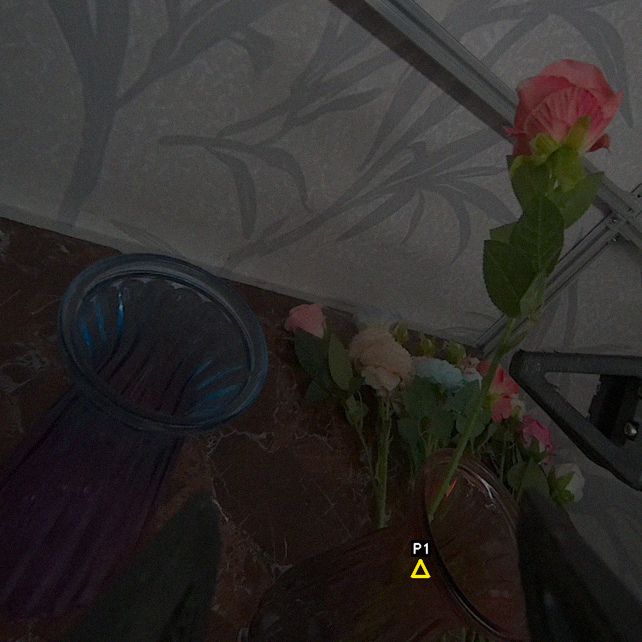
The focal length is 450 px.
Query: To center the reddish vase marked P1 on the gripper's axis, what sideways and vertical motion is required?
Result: Right 30 millimeters; down 165 millimeters
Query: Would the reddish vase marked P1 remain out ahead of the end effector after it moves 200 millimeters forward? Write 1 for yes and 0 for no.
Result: 0
